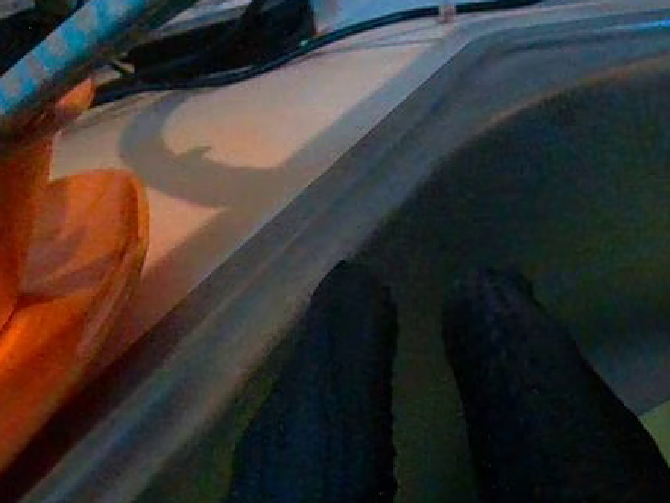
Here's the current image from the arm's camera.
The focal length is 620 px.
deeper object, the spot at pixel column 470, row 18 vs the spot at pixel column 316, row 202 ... spot at pixel column 470, row 18
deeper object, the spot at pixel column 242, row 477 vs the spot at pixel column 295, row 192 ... spot at pixel column 295, row 192
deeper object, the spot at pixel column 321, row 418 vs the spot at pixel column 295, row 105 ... spot at pixel column 295, row 105
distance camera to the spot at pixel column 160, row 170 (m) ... 0.29
